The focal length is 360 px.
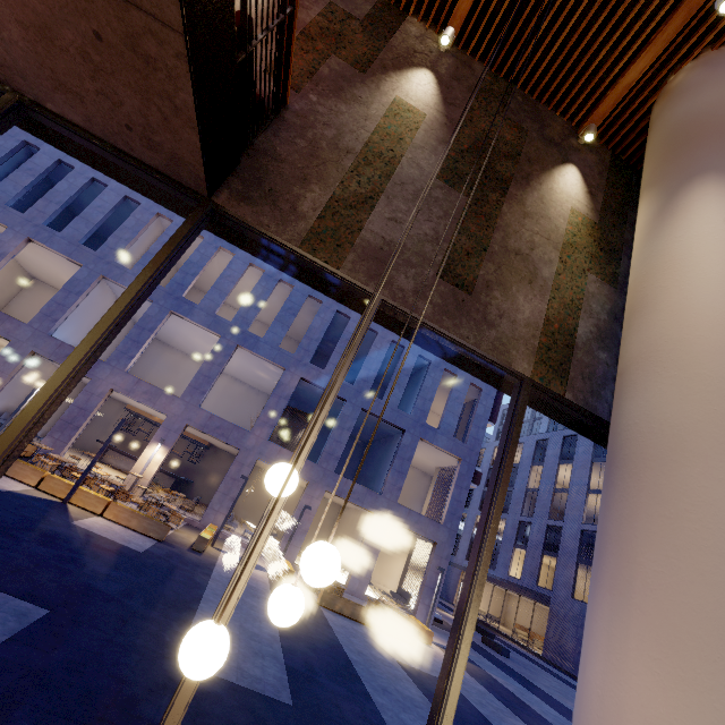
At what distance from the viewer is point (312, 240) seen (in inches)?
155

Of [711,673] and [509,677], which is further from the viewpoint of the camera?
[509,677]

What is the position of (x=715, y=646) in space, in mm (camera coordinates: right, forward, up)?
(2108, 2166, -1696)

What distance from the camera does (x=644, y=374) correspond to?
3.30 metres

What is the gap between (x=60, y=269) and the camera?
2148 centimetres

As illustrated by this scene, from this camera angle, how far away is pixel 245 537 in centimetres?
1909

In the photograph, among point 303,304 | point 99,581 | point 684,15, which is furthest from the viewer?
point 303,304

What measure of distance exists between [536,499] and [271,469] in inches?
1691

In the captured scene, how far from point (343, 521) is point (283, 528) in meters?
4.54

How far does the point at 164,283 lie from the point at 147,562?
73.1ft

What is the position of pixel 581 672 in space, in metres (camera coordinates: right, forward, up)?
(1.61, 2.66, -2.27)

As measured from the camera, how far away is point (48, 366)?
19219mm

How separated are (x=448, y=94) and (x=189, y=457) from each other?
24228mm

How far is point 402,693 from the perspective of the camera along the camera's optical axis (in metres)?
8.50

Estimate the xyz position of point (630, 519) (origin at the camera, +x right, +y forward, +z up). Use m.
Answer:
(2.06, 2.78, -1.20)

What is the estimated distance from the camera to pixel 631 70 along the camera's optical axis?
5348mm

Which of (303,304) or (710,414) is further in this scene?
(303,304)

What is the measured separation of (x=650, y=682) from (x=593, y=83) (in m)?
7.39

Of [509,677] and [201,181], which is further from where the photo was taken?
[509,677]

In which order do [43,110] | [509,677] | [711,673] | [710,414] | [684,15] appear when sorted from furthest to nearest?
[509,677] > [684,15] > [43,110] > [710,414] > [711,673]

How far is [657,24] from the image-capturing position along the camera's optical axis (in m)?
5.15

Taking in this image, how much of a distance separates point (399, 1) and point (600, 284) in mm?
5413

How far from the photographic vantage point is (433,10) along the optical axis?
557 centimetres
